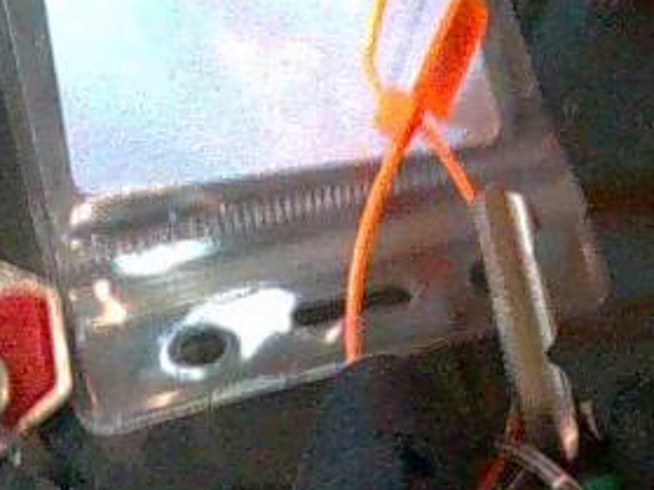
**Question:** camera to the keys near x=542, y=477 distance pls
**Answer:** 3.5 in

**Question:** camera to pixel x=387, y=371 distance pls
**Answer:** 3.7 in

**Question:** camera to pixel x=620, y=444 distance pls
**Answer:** 3.2 in

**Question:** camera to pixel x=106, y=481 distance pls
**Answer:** 4.1 in

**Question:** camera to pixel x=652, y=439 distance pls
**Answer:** 3.1 in

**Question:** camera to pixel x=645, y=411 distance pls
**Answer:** 3.2 in

